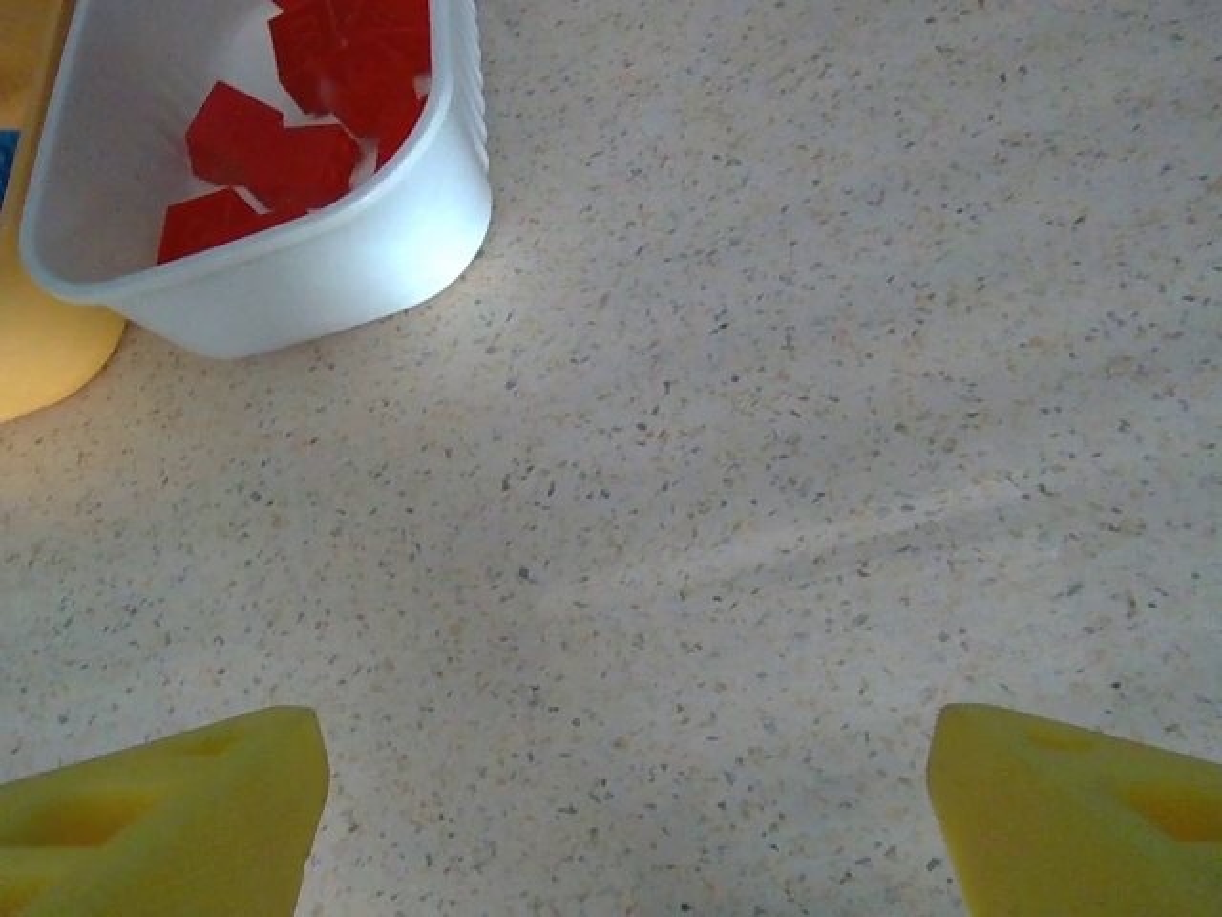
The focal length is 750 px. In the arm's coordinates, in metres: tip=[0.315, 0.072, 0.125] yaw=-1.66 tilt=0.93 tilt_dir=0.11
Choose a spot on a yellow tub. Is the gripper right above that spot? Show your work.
Yellow tub: at (58, 344)
Where the gripper would land: (738, 782)
Gap right in the image ~ -0.243 m
Gap up in the image ~ 0.155 m
Image right, in the arm's axes = (cos(yaw), sin(yaw)) = (cos(-1.66), sin(-1.66)) = (-0.089, -0.996)
Image up, in the arm's axes = (-sin(yaw), cos(yaw)) = (0.996, -0.089)
Move = gap right * image right + gap up * image up = -0.243 * (-0.089, -0.996) + 0.155 * (0.996, -0.089) = (0.176, 0.228) m
Target = tip + move = (0.315, 0.072) + (0.176, 0.228) = (0.491, 0.300) m
Length of the move = sqrt(0.176**2 + 0.228**2) = 0.288 m
Lined up (within 0.02 m)? 0.288 >= 0.02, so no
